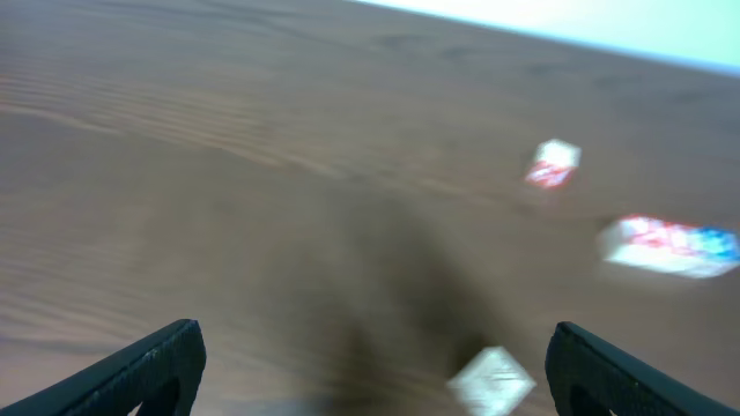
In which lateral direction, left or right, does the marked block at [653, 244] sit relative to the gripper? Answer: Right.
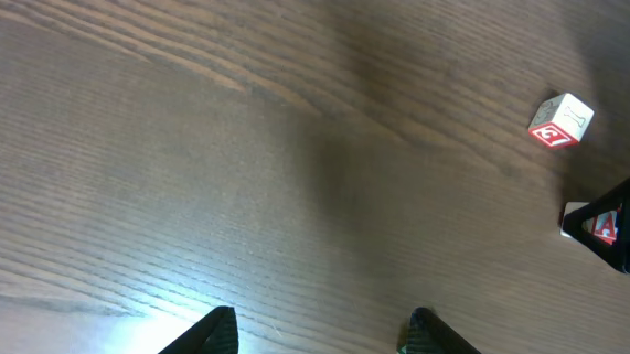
In which lateral direction, left or right, does the cube at [563, 116] sit relative to the gripper? Answer: Right.
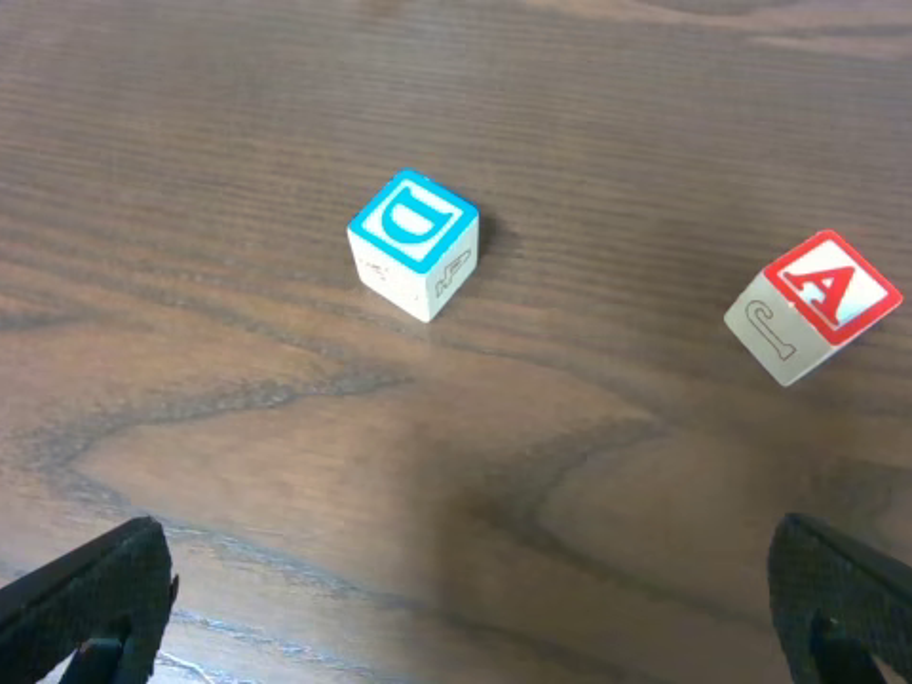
In which lateral direction, left or right, does the block at [817, 297] sit relative to the gripper? Answer: Right.
